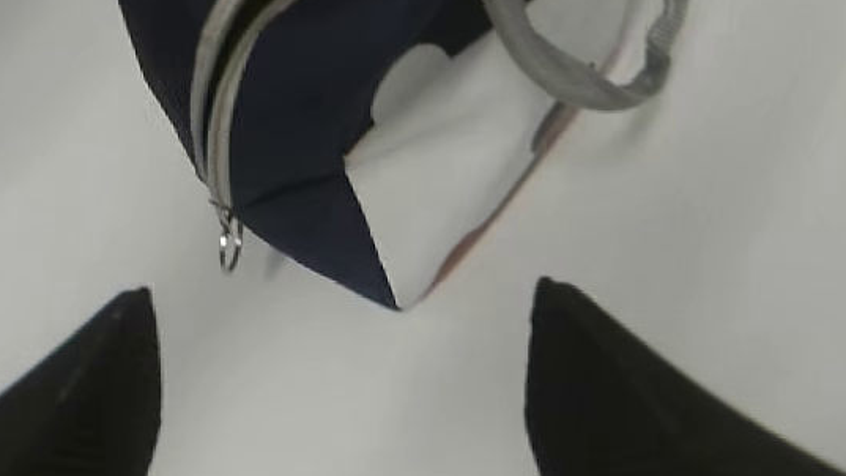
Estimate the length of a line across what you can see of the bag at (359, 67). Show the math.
Real span: about 21.1 cm
Endpoints: (142, 67), (667, 67)
Apparent span = 667 - 142 = 525 px
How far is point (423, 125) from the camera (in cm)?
33.1
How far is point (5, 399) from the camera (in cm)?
8.6
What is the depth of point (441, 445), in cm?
36.2
